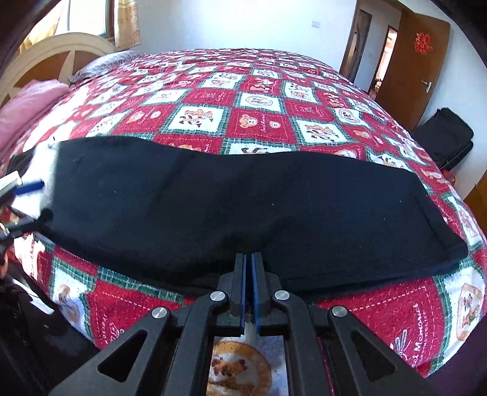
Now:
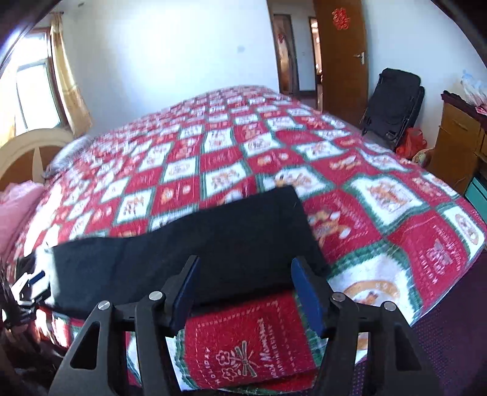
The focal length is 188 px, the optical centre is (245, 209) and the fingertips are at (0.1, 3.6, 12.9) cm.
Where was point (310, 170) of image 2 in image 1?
[408, 166]
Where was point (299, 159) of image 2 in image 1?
[395, 150]
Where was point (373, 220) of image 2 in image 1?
[465, 236]
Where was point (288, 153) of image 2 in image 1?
[381, 140]
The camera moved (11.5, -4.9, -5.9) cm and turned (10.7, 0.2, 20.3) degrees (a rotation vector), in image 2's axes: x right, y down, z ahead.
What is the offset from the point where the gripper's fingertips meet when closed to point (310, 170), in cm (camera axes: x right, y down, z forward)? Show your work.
Same point in image 1: (408, 166)
Lens distortion: too large to triangulate
Depth: about 27.0 cm
Right of the camera: about 9.9 cm
Down from the camera: about -6.0 cm
Offset = (right, down, depth) - fingertips = (9.9, -6.0, 27.0) - (0.1, 3.6, 12.9) = (9.8, -9.6, 14.1) cm
Is that point where the fingertips would close? no
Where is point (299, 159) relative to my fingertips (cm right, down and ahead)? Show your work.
Same point in image 1: (395, 150)
Lens distortion: too large to triangulate
Depth: about 30.8 cm
Right of the camera: about 9.4 cm
Down from the camera: about -8.6 cm
Offset = (right, down, depth) - fingertips = (9.4, -8.6, 30.8) - (0.1, 3.6, 12.9) = (9.3, -12.2, 17.9) cm
Is that point where the fingertips would close? no
